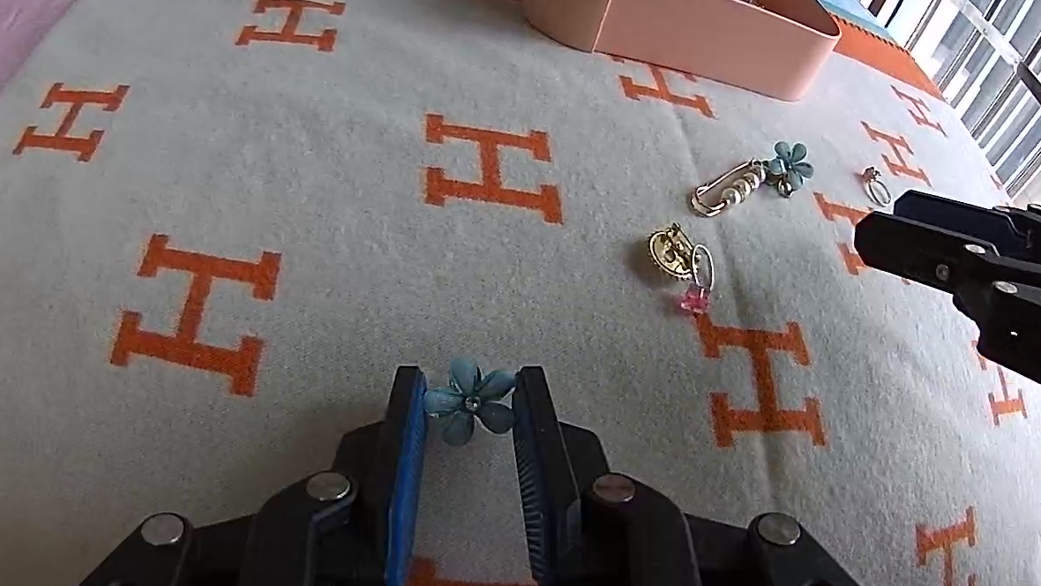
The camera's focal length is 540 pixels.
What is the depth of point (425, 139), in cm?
19.0
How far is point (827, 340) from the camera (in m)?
0.161
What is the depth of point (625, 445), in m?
0.134
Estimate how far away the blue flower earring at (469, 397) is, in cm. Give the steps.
True size ≈ 2.0 cm
Endpoints: (469, 441), (470, 360)
Apparent size = sqrt((470 - 469)^2 + (441 - 360)^2) = 81 px
Distance from the camera = focal length * true size / apparent size = 540 * 2.0 / 81 = 13.3 cm
